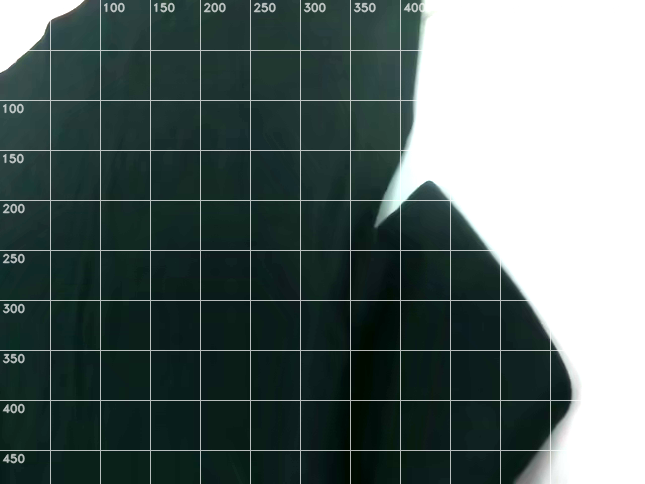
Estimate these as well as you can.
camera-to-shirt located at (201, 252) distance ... 34 centimeters
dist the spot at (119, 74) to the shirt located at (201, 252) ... 23 centimeters
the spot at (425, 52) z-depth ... 30 centimeters
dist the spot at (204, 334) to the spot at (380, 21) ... 19 centimeters
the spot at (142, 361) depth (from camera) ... 33 centimeters
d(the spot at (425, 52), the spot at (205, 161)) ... 15 centimeters
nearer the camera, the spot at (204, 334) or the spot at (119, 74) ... The spot at (204, 334)
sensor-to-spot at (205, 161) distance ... 37 centimeters
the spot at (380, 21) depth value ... 33 centimeters
